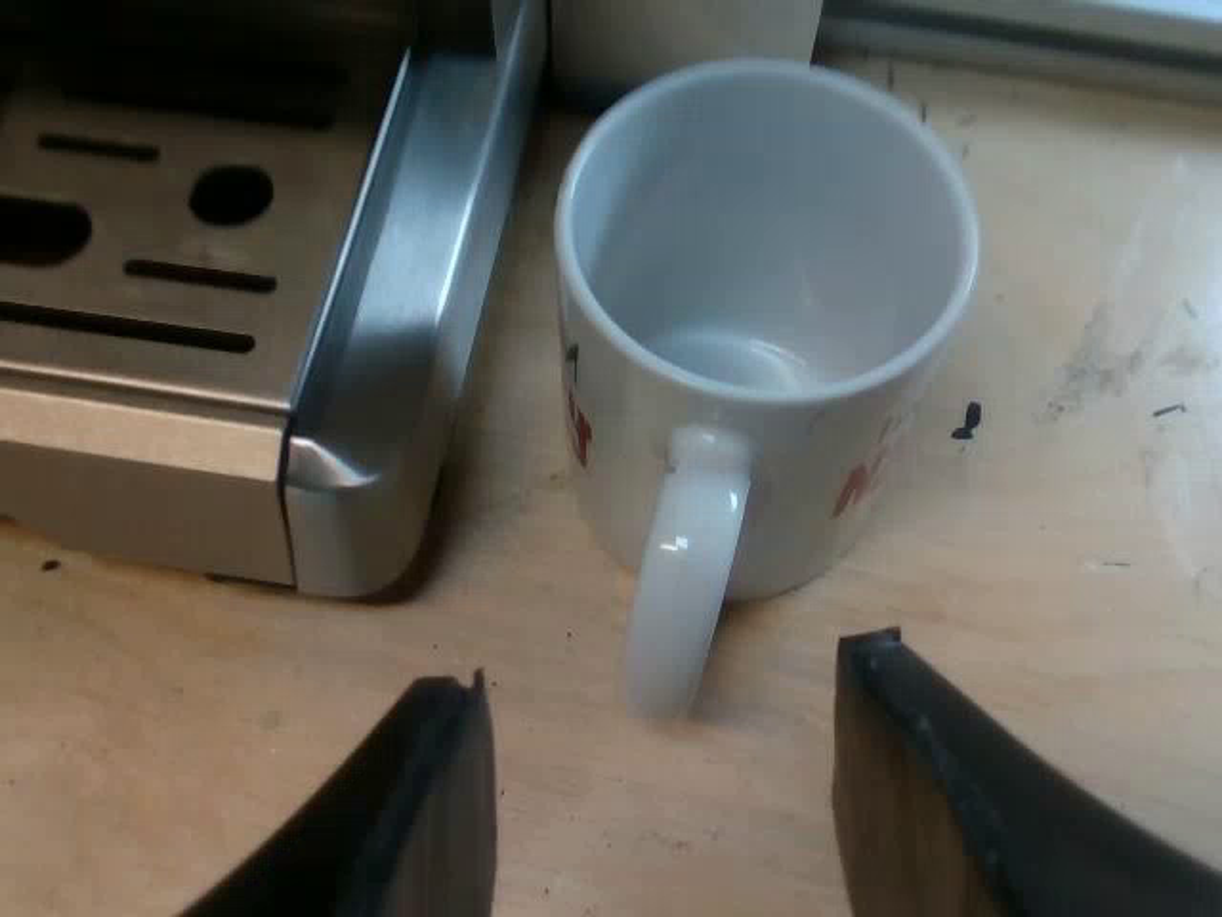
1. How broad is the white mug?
I'd put it at 0.076 metres.
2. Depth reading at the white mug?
It's roughly 0.304 metres from the lens.
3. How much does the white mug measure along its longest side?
Around 0.121 metres, longest side.
